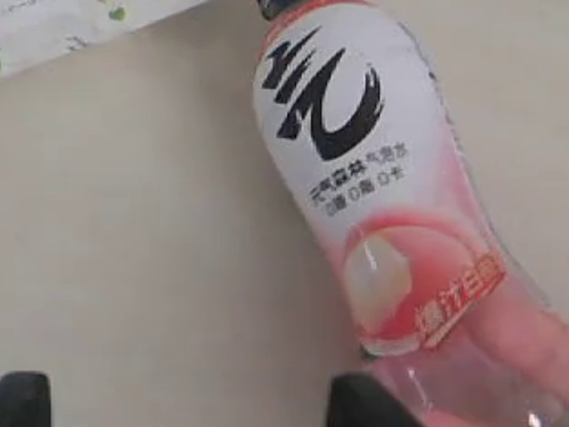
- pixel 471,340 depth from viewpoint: 267 mm
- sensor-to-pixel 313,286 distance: 360 mm
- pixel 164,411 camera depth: 346 mm
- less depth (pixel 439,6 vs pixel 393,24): pixel 393,24
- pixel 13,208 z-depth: 378 mm
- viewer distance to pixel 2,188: 382 mm
